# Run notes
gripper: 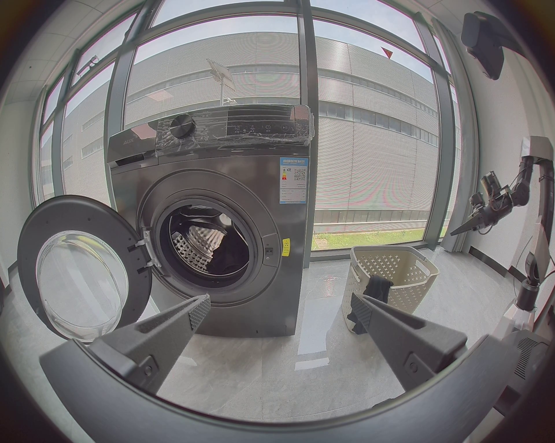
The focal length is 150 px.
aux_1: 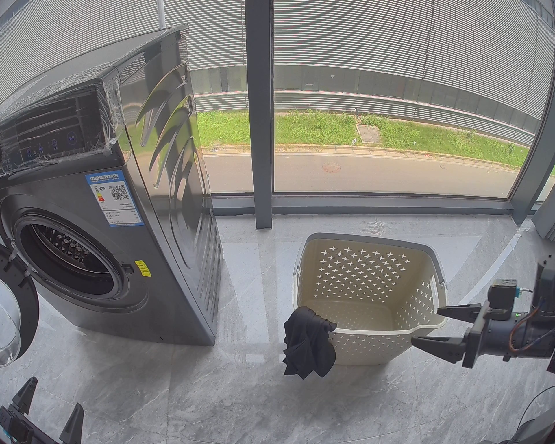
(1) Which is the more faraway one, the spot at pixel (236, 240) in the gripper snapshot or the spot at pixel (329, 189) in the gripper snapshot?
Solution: spot at pixel (329, 189) in the gripper snapshot
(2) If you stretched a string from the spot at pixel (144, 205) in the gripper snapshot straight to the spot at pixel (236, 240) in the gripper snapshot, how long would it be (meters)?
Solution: 0.375
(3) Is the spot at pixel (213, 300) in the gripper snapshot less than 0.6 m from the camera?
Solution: Yes
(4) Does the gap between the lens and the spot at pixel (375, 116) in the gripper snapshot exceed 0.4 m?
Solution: Yes
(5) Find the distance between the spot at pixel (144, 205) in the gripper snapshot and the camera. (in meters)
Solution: 0.345
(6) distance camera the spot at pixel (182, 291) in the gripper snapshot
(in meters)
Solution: 0.452
